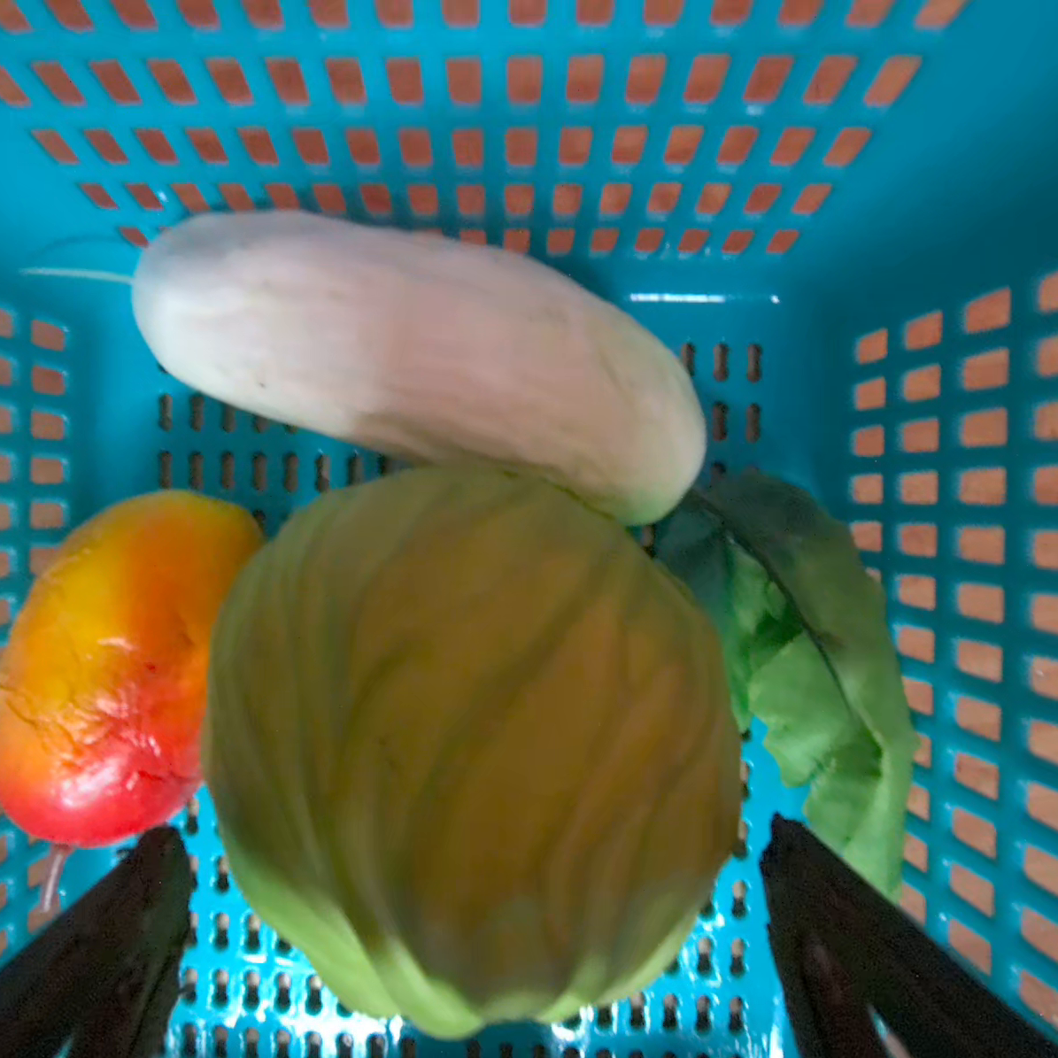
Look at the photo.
### What does the radish measure lengthwise?
A: 45.1 centimeters B: 85.7 centimeters C: 23.8 centimeters D: 12.5 centimeters
D: 12.5 centimeters

### Distance of the pepper from the lens?
A: 21.3 centimeters B: 12.5 centimeters
B: 12.5 centimeters

### quick check: the radish or the cabbage closer to cam?
A: the radish B: the cabbage
B: the cabbage

